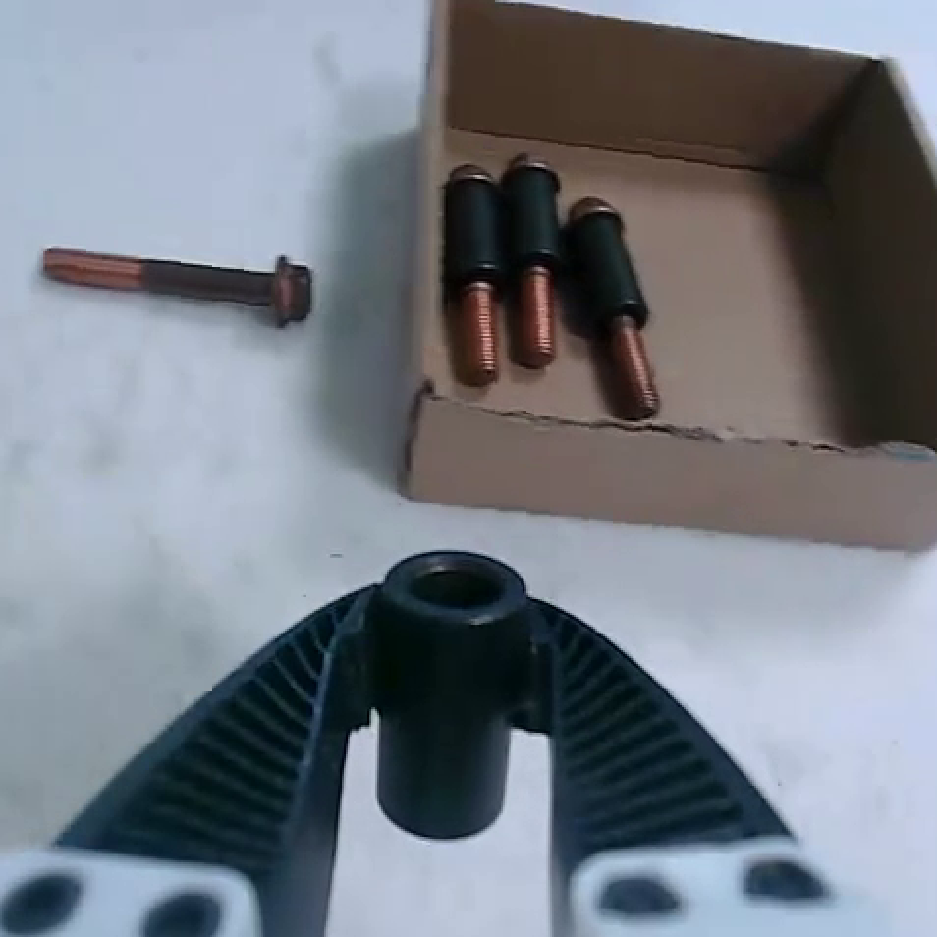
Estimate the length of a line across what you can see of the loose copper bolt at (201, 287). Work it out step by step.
True size ≈ 7.2 cm
Opposite edges: (56, 281), (311, 293)
Size in pixels = √((311 − 56)² + (293 − 281)²) = 255 px
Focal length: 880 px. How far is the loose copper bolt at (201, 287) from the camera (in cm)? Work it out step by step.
Depth = focal length × true size / size in pixels = 880 × 7.2 / 255 = 24.8 cm
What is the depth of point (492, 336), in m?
0.25
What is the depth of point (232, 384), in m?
0.24
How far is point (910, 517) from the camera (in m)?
0.23
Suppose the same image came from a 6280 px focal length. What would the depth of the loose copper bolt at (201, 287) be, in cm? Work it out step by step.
Depth = focal length × true size / size in pixels = 6280 × 7.2 / 255 = 177.3 cm
